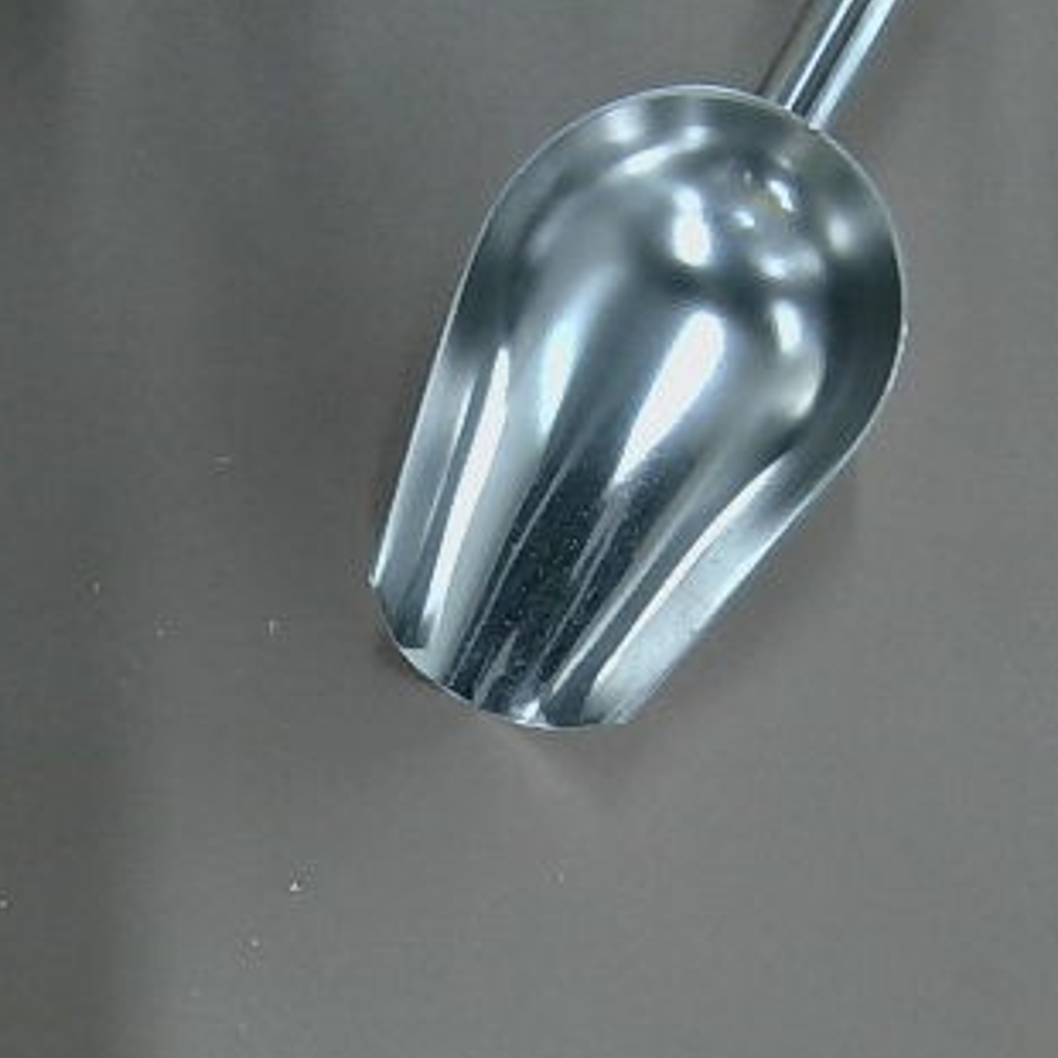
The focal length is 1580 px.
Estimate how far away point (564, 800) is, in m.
0.388
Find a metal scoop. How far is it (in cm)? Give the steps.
Position in the image: (667, 353)
Edges: (494, 212), (896, 356)
Span in pixels = √((896 - 494)² + (356 - 212)²) = 427 px
Real span ≈ 9.5 cm
Distance from the camera = focal length × real span / span in pixels = 1580 × 9.5 / 427 = 35.2 cm
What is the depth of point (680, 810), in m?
0.389
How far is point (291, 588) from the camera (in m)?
0.386
